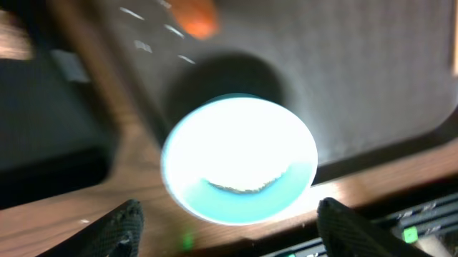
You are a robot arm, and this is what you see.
What direction, left or right, puts the gripper in line with the black tray seen at <344, 59>?
Answer: right
How much further along its pointing direction must the tool tip go to reach the level of the black tray seen at <344, 59> in mm? Number only.
Answer: 127
Would you say the end effector should go up or down, in its camera view, to point directly at the black tray seen at <344, 59>?
Answer: up
